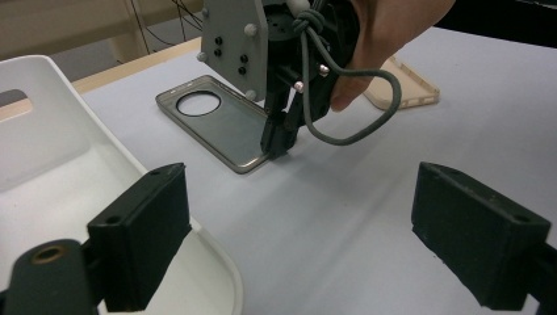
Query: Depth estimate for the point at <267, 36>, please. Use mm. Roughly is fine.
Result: 147
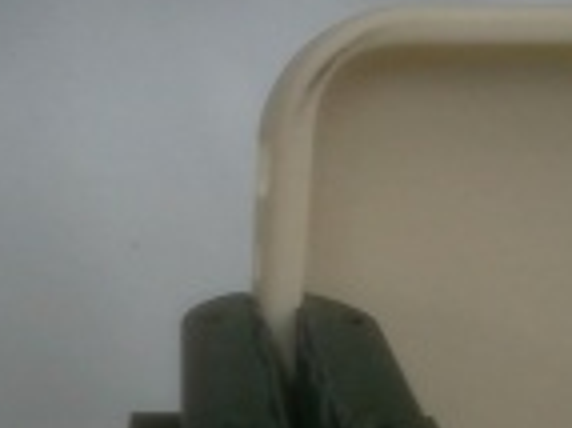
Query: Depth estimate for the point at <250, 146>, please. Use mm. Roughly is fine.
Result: 234
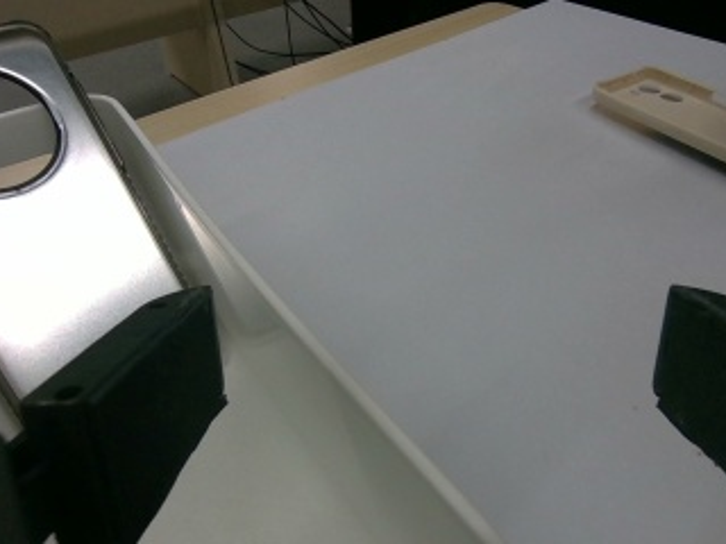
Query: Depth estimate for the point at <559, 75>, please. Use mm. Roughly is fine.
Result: 440
